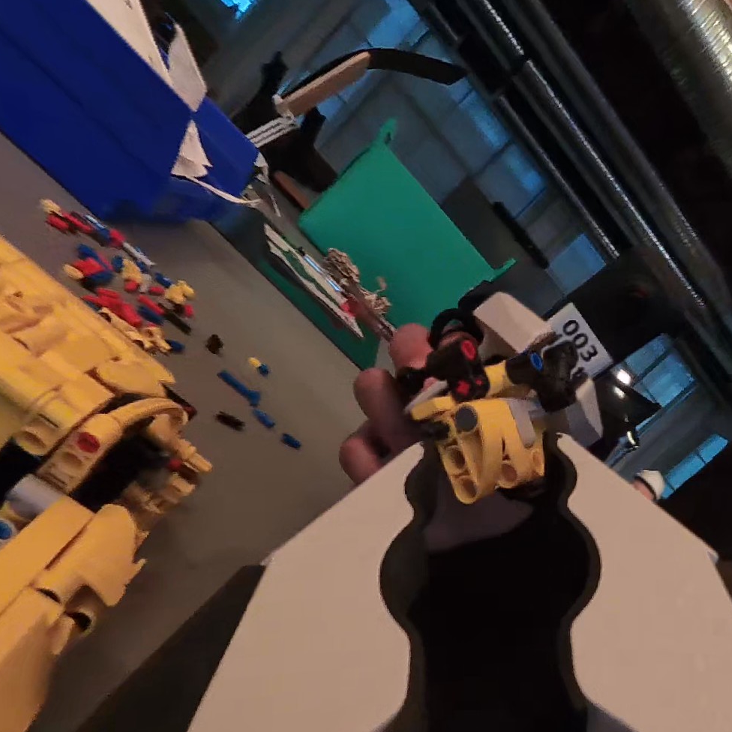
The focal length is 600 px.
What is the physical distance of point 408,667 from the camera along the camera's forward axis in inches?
2.78

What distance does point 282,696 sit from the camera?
0.070 meters

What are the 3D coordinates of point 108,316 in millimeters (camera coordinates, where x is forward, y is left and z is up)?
(303, 106, 15)

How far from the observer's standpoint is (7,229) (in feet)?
1.259

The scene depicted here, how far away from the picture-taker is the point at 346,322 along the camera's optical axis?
968 millimetres

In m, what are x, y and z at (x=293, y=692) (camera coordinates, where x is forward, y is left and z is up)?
(0.070, 0.009, -0.040)

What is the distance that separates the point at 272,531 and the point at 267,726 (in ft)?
0.833

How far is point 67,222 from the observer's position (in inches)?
17.45

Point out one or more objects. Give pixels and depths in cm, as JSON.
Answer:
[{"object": "yellow sub-assembly", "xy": [485, 442], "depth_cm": 13.0}, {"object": "worktop", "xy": [263, 481], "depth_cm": 35.3}]

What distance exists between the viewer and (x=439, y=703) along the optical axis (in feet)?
0.878

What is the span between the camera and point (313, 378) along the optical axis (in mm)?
607

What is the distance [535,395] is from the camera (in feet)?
0.512
